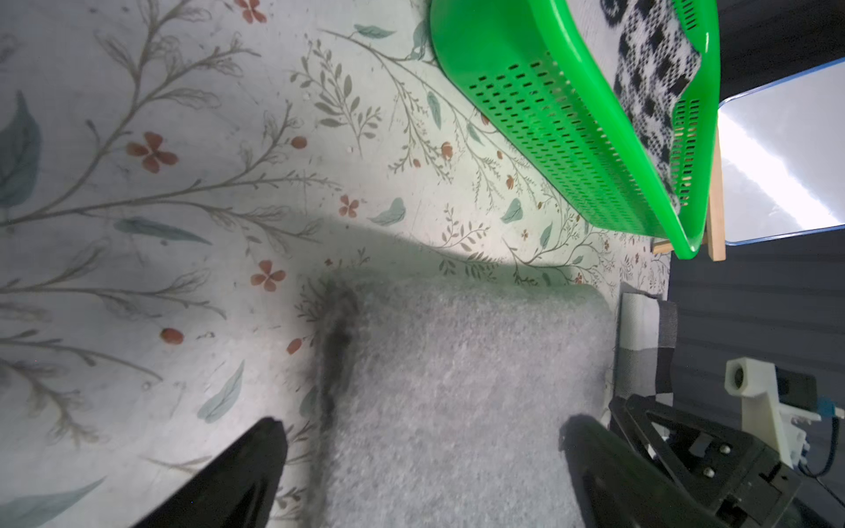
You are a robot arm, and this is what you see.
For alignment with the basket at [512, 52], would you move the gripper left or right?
right
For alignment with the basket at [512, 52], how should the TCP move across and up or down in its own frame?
right 48 mm / up 111 mm
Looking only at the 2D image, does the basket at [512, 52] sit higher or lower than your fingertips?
higher
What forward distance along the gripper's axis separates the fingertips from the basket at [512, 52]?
roughly 126 mm
